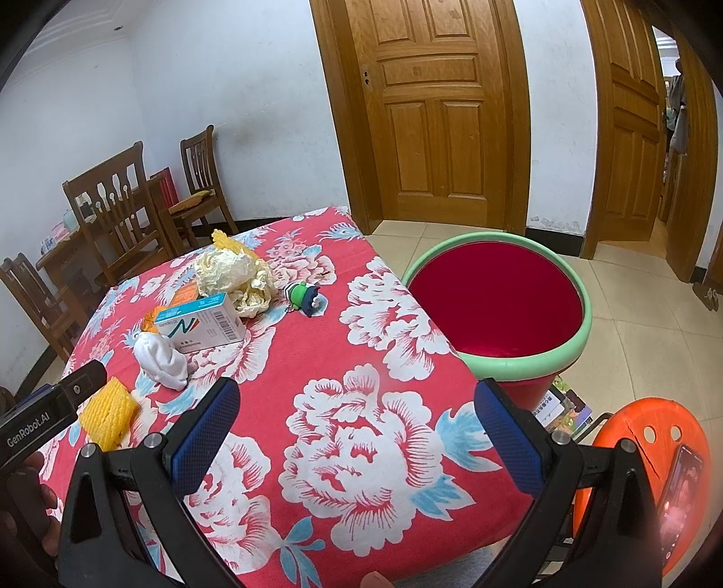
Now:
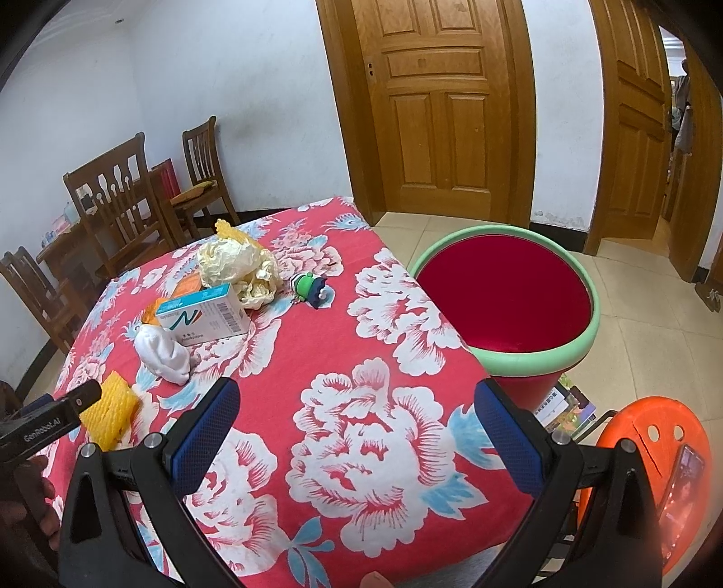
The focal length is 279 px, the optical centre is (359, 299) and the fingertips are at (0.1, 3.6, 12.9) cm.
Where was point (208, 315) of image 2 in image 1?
[206, 323]
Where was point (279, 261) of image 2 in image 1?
[274, 270]
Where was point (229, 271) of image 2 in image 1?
[225, 280]
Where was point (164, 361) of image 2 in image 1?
[162, 367]
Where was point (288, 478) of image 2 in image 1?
[281, 480]
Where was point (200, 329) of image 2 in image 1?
[198, 337]
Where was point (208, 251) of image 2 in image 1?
[204, 261]
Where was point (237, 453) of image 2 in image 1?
[233, 456]
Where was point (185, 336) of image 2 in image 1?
[182, 343]
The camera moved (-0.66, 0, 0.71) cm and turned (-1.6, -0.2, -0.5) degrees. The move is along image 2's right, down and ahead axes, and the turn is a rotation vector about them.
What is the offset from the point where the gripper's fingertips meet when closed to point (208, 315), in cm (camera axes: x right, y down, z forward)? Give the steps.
Match in image 1: (206, 323)
Lens distortion: too large to triangulate
Depth by eye ~ 23.4 cm
Right of the camera ~ -14.1 cm
Down from the camera ~ 1.5 cm
Offset = (right, down, depth) - fingertips = (-14.1, 1.5, 23.4) - (0.1, 3.6, 12.9) = (-14.2, -2.1, 10.5) cm
Would closing now pinch that exact spot? no
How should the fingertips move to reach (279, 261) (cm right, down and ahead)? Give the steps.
Match in image 1: (274, 270)
Lens distortion: small
Without the rotation = (274, 270) rotated by (1.6, 0.2, 0.5) degrees = (275, 261)
Disparity in x = 275 - 279 = -4 px, too small to triangulate
Depth by eye ~ 35.5 cm
Right of the camera ~ -10.6 cm
Down from the camera ~ -5.1 cm
Offset = (right, down, depth) - fingertips = (-10.6, -5.1, 35.5) - (0.1, 3.6, 12.9) = (-10.7, -8.7, 22.6) cm
Would closing now pinch that exact spot? no
